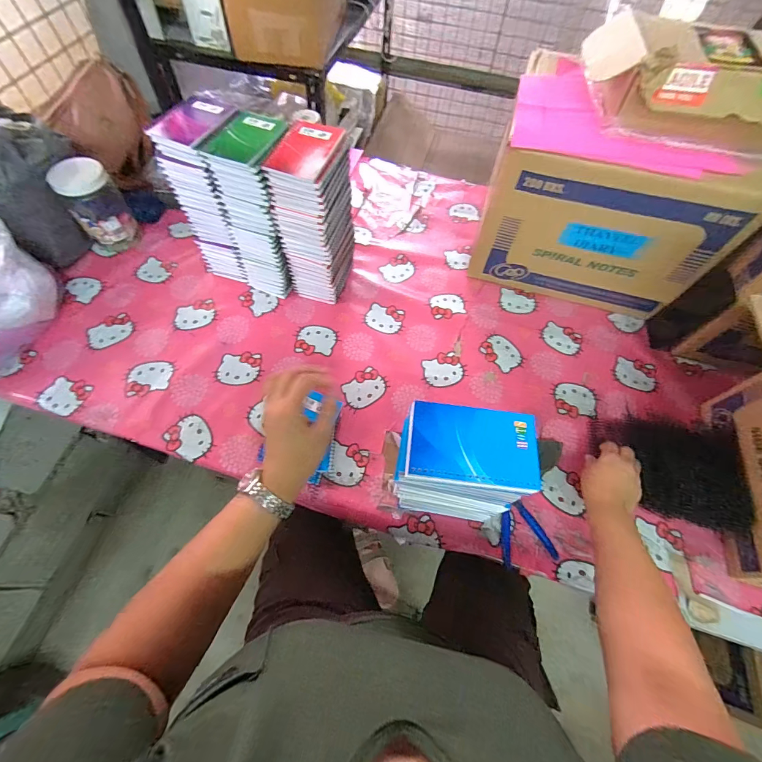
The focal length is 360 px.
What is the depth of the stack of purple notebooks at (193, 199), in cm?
69.8
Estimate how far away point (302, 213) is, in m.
0.621
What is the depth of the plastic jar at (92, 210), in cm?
76.9
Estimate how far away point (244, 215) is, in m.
0.622
